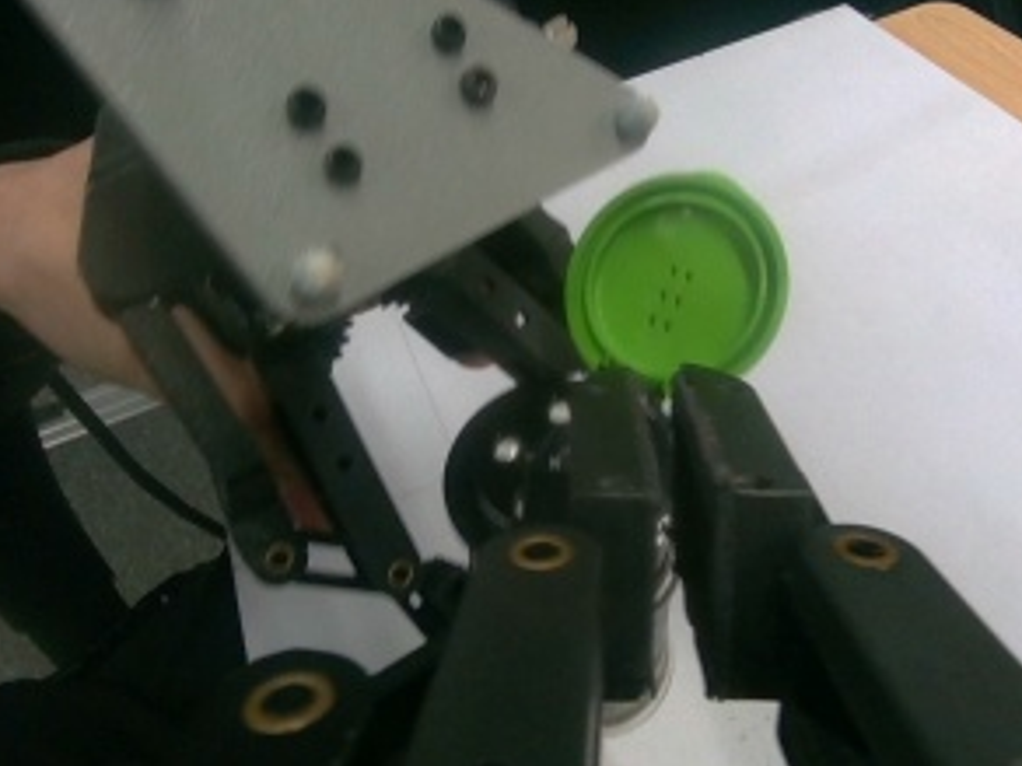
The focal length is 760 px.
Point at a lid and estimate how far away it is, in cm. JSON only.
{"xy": [680, 292], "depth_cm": 14.3}
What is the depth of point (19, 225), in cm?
16.7
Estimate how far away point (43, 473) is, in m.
0.435
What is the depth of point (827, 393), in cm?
35.5
